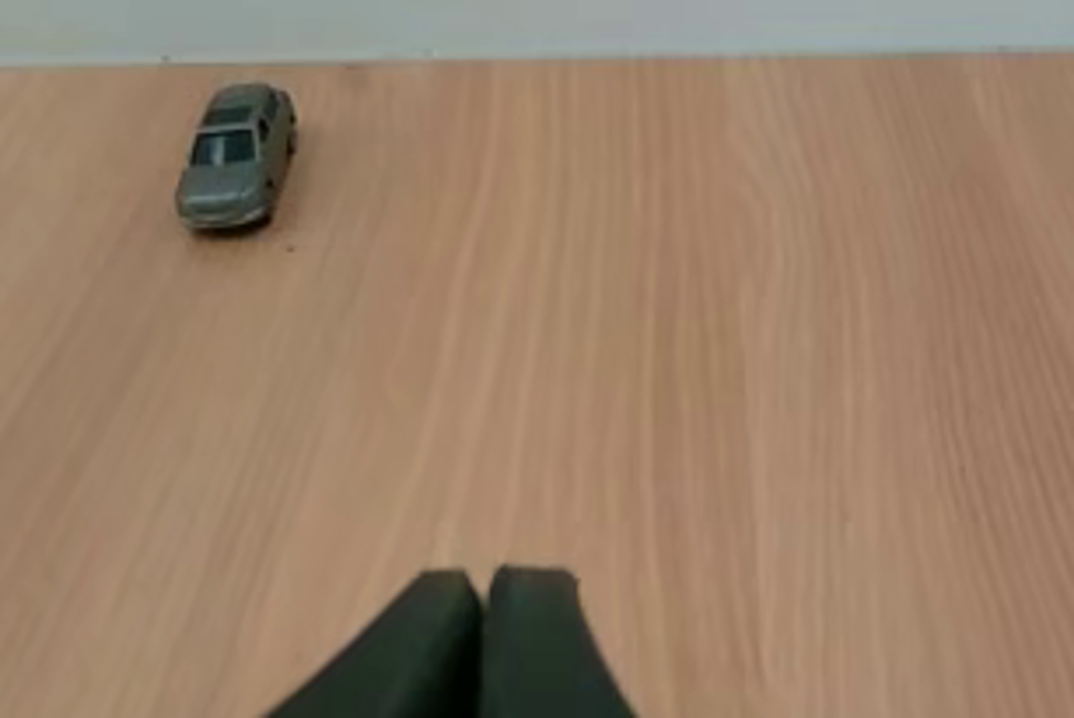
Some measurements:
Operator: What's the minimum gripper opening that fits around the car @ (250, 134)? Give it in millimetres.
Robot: 28 mm.
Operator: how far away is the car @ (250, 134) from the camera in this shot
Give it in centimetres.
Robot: 40.8 cm.
